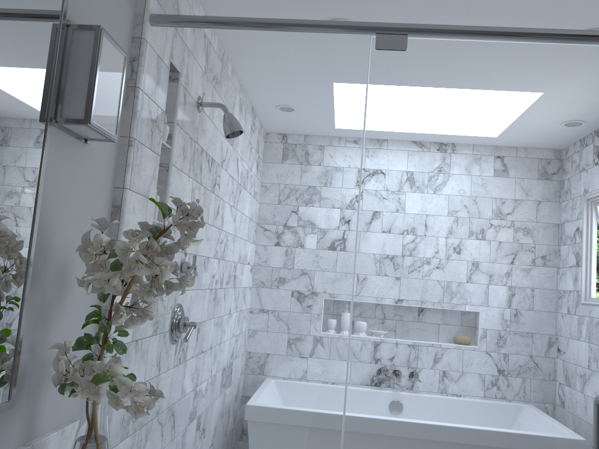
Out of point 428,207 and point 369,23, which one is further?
point 428,207

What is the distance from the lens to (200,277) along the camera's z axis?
5.05 meters

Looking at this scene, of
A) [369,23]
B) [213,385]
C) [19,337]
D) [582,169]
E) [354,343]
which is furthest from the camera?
[582,169]

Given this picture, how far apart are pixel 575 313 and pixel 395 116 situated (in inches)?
123

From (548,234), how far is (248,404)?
149 inches

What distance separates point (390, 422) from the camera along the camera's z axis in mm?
4342

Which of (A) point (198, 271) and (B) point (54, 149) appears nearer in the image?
(B) point (54, 149)

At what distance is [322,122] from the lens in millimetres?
6677

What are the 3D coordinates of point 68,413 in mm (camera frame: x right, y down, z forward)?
(-634, 520, 1426)

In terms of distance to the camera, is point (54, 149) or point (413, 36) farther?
point (413, 36)

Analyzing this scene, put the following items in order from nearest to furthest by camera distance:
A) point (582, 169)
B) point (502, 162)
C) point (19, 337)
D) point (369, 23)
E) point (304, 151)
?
point (19, 337), point (369, 23), point (582, 169), point (502, 162), point (304, 151)

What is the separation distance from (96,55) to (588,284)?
533 centimetres

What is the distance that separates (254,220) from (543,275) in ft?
11.0

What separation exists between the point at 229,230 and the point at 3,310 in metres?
4.62

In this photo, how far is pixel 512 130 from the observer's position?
20.2 feet

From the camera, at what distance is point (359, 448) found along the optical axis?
4309 millimetres

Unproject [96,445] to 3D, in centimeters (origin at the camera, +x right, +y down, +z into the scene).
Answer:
(-46, 51, 119)

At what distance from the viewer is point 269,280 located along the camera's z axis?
6.11m

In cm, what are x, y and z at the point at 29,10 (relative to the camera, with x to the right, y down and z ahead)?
(-57, -45, 109)

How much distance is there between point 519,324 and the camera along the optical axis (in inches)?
213

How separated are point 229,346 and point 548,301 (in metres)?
3.39

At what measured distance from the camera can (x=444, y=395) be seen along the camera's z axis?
5096 mm

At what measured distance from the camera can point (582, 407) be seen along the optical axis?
15.2 feet
